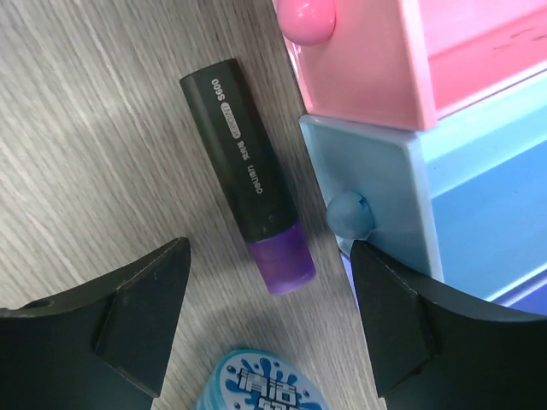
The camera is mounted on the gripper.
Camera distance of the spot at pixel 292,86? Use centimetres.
roughly 14.6 cm
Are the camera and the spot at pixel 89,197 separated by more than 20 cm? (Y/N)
N
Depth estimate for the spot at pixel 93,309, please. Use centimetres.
roughly 7.1 cm
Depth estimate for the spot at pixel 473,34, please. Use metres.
roughly 0.161 m
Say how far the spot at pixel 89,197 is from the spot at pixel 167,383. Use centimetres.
roughly 10.7 cm
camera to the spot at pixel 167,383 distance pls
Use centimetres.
roughly 17.6 cm
